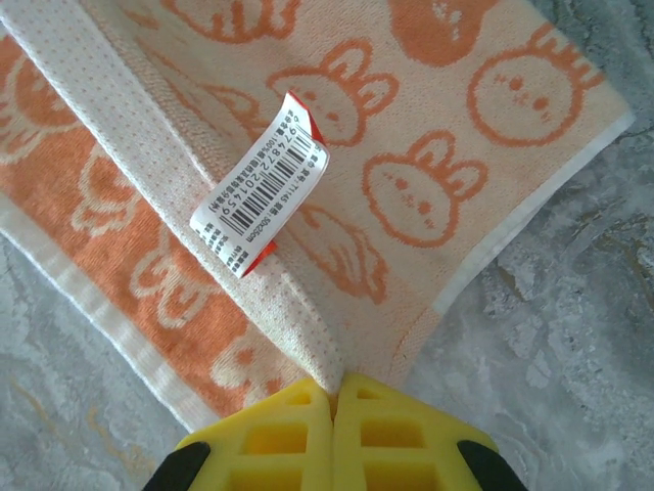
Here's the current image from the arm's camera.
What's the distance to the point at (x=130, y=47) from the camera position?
about 3.4 inches
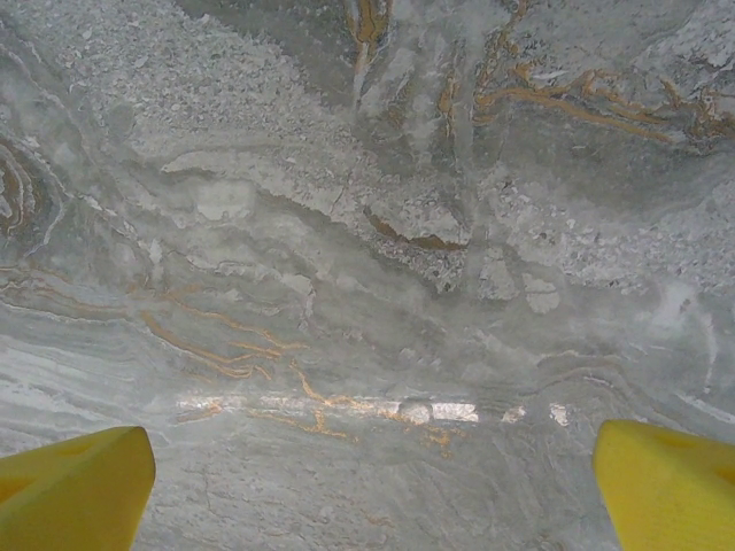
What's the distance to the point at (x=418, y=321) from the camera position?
about 6.8 inches
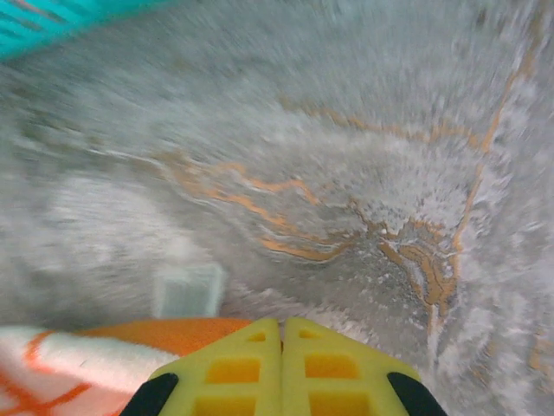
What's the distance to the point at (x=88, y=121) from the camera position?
about 5.7 inches
